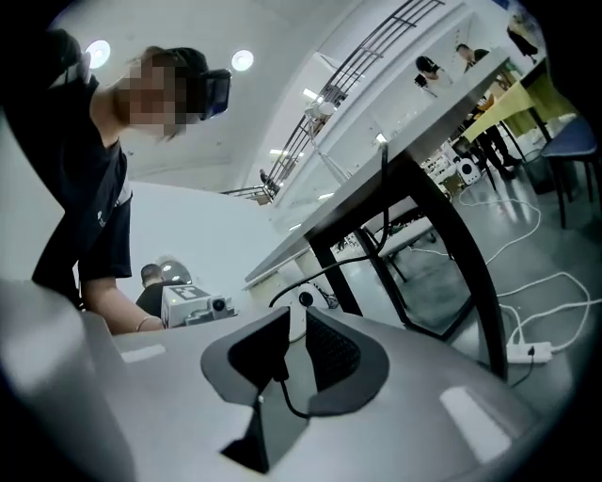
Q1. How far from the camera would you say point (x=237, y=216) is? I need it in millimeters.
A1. 2192 millimeters.

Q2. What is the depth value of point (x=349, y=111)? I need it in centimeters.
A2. 228 centimeters.

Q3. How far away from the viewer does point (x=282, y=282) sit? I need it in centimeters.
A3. 147 centimeters.

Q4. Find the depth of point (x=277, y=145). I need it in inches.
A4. 224 inches.

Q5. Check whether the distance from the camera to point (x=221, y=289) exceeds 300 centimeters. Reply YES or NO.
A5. NO.

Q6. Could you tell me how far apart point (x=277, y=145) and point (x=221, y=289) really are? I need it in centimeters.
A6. 629 centimeters.

